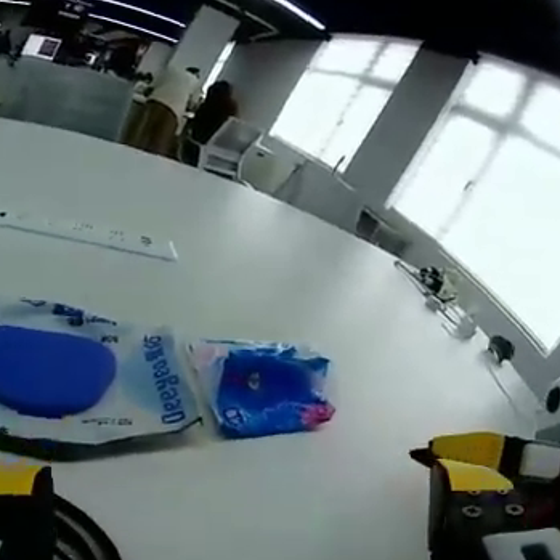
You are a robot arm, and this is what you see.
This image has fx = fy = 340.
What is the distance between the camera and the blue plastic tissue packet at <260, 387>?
0.295 meters
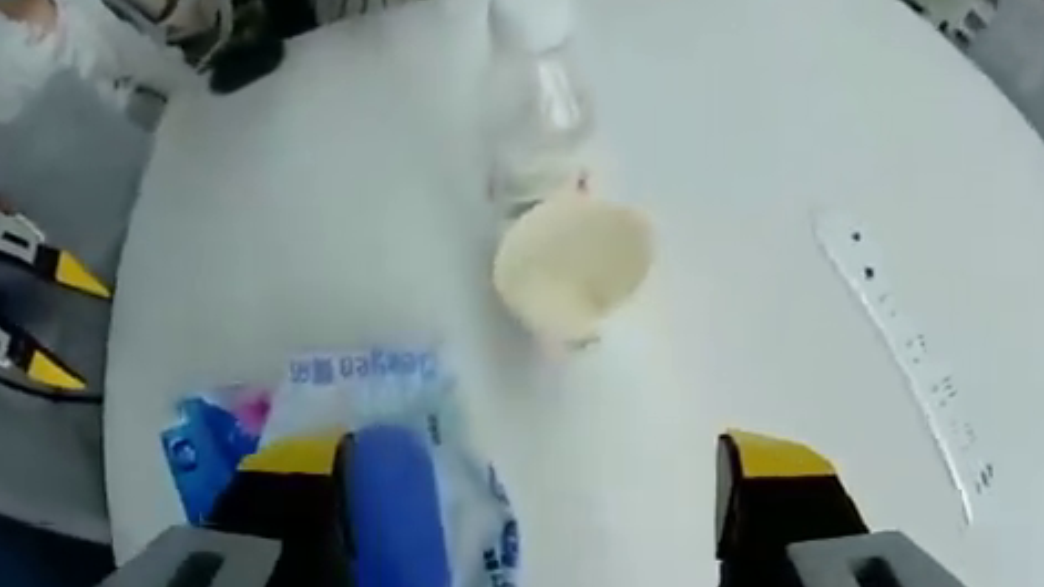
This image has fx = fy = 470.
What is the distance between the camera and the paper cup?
0.215 meters
